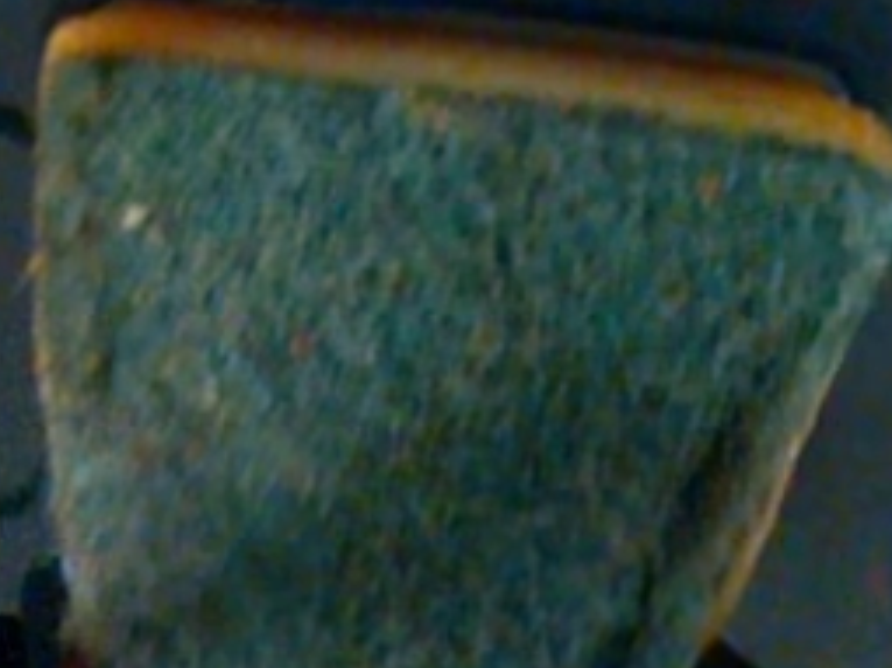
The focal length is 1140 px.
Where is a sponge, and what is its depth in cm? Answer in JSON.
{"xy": [463, 260], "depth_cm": 7.9}
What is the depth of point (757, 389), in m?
0.079
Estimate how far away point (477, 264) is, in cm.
7.8
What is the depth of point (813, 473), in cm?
10.0
